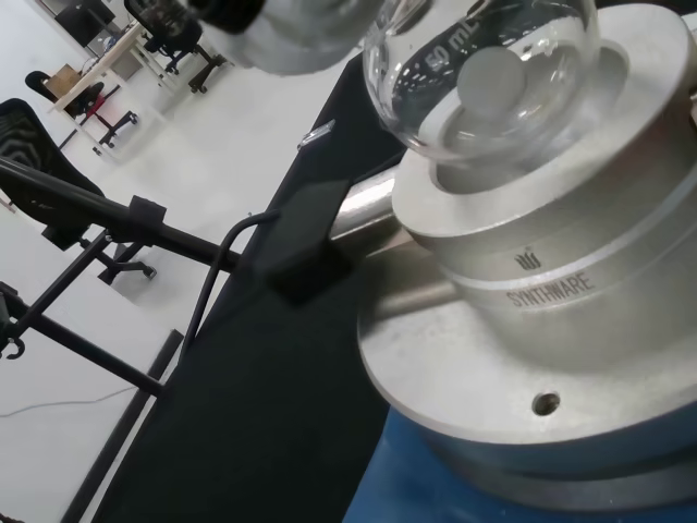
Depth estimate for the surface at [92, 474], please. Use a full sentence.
Seen from the camera, the surface at [92, 474] lies at a depth of 214.3 centimeters.

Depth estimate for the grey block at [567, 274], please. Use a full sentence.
Seen from the camera, the grey block at [567, 274] lies at a depth of 14.2 centimeters.

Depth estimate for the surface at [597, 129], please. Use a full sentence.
Seen from the camera, the surface at [597, 129] lies at a depth of 13.6 centimeters.

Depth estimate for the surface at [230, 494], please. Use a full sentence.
Seen from the camera, the surface at [230, 494] lies at a depth of 34.7 centimeters.

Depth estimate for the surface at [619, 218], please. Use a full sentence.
Seen from the camera, the surface at [619, 218] lies at a depth of 13.4 centimeters.

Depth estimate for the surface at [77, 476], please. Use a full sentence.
Seen from the camera, the surface at [77, 476] lies at a depth of 210.8 centimeters.

